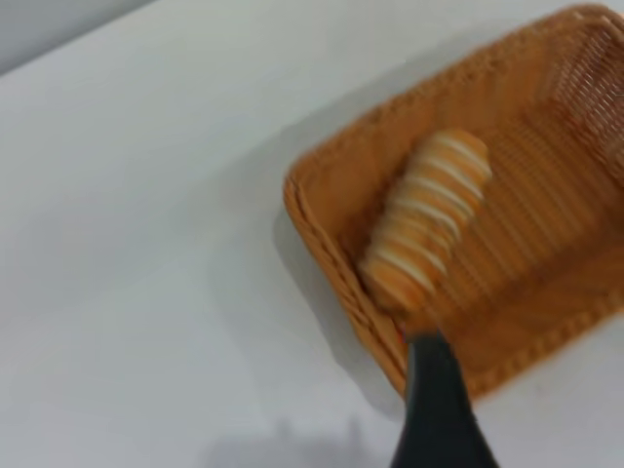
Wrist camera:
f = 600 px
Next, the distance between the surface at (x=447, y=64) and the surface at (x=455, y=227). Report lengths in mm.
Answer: 161 mm.
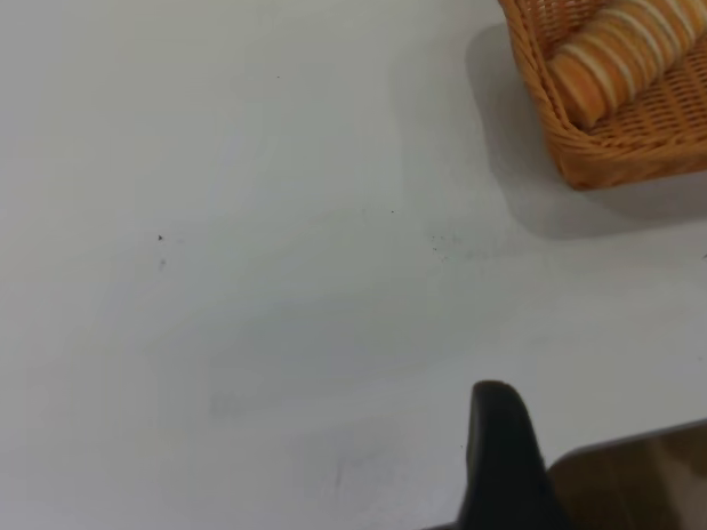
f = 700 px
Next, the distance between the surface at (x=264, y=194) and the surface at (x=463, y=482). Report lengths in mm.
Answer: 401 mm.
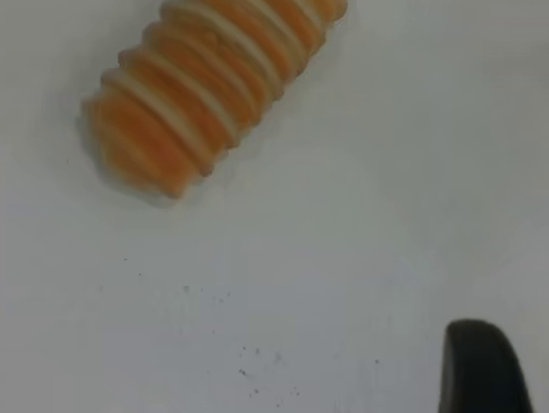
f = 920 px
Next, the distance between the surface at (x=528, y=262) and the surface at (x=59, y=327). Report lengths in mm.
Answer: 184 mm.
